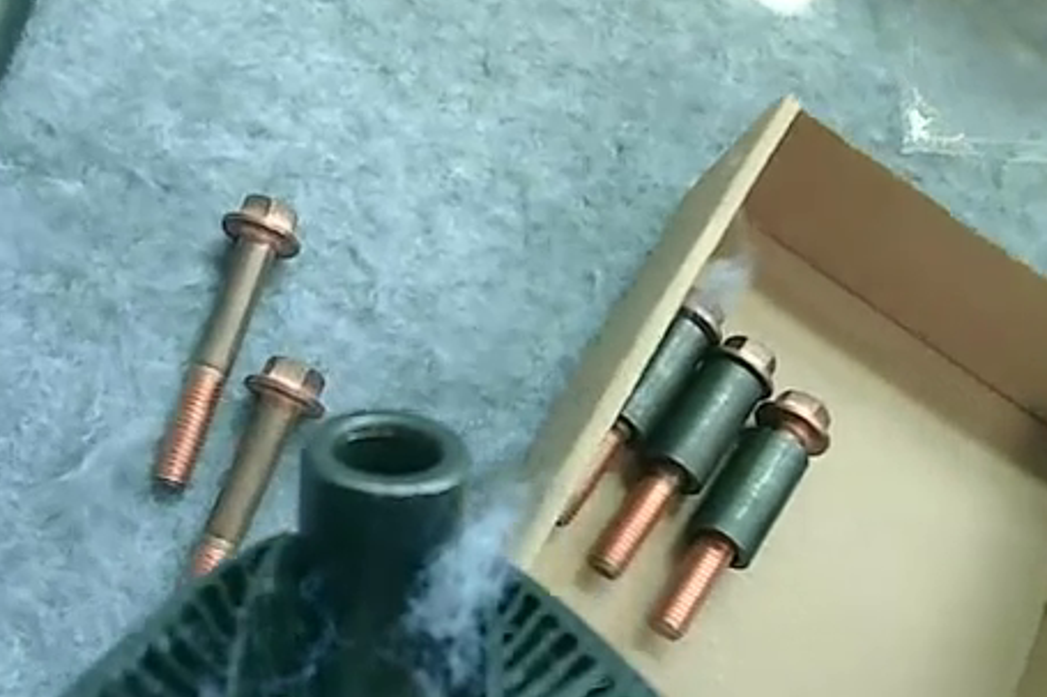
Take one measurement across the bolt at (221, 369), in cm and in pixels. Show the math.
Physical span: about 7.2 cm
Endpoints: (190, 478), (271, 198)
Span in pixels = sqrt((271 - 190)^2 + (478 - 198)^2) = 291 px
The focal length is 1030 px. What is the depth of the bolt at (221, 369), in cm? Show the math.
Depth = focal length * physical span / span in pixels = 1030 * 7.2 / 291 = 25.5 cm
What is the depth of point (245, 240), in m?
0.26
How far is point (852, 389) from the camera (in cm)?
30.0
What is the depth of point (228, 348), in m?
0.25
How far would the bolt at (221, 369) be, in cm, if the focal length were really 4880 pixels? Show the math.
Depth = focal length * physical span / span in pixels = 4880 * 7.2 / 291 = 120.7 cm
